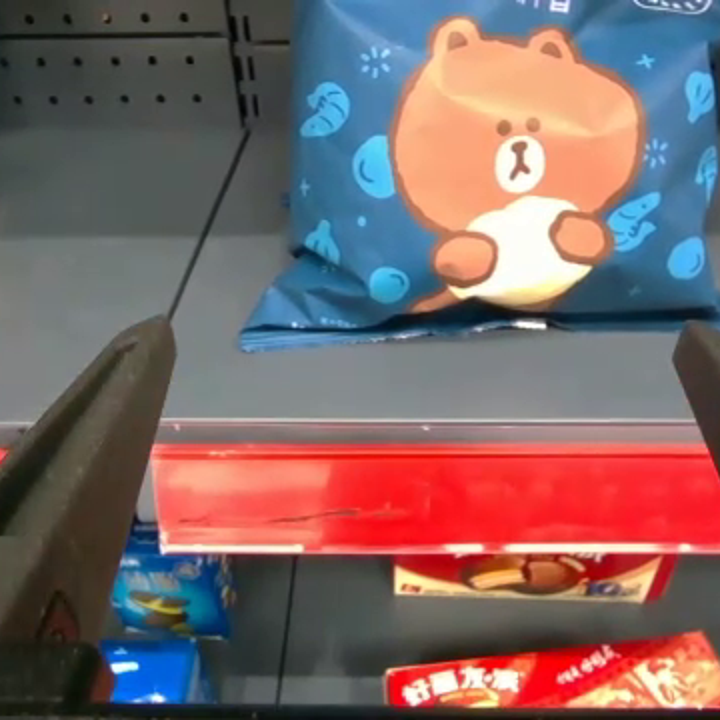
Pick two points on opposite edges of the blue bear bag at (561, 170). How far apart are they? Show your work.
Actual size ≈ 15.9 cm
Edges: (292, 174), (716, 169)
Size in pixels = √((716 - 292)² + (174 - 169)²) = 424 px
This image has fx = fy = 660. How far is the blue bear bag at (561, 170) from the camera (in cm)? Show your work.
Depth = focal length × actual size / size in pixels = 660 × 15.9 / 424 = 24.8 cm
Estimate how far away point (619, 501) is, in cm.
23.3
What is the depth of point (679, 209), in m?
0.238
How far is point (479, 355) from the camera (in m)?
0.258
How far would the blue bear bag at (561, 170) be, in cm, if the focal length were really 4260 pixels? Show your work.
Depth = focal length × actual size / size in pixels = 4260 × 15.9 / 424 = 159.8 cm
